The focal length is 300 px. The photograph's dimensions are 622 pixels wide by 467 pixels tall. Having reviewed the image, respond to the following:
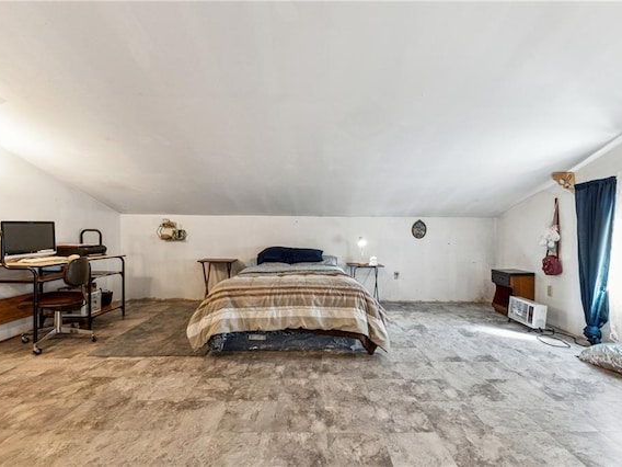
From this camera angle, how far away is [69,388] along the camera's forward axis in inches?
86.6

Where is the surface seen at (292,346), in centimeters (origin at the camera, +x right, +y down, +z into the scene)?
(-17, 111, 293)

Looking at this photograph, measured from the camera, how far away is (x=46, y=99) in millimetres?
2449

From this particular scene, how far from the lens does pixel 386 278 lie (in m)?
5.05

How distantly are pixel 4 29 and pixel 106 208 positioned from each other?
10.8ft

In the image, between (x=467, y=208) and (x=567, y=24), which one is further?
(x=467, y=208)

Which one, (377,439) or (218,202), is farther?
(218,202)

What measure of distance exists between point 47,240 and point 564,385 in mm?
5110

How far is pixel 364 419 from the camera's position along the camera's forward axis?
1813 millimetres

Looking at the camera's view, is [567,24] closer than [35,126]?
Yes

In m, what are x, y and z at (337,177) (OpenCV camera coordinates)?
(0.34, -0.70, 3.74)

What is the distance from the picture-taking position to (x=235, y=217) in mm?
5069

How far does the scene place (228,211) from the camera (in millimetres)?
4867

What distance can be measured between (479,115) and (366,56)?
1197mm

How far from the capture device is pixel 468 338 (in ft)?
10.7

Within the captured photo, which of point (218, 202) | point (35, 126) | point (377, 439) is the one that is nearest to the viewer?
point (377, 439)

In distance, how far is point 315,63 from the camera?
2.06 m

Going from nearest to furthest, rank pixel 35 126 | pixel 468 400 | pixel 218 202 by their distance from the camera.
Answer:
pixel 468 400 < pixel 35 126 < pixel 218 202

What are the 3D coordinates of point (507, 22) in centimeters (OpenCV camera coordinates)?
(115, -123, 174)

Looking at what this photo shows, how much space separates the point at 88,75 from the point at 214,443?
257 centimetres

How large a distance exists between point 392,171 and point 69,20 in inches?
120

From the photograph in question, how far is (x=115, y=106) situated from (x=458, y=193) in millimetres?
4055

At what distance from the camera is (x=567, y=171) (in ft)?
11.5
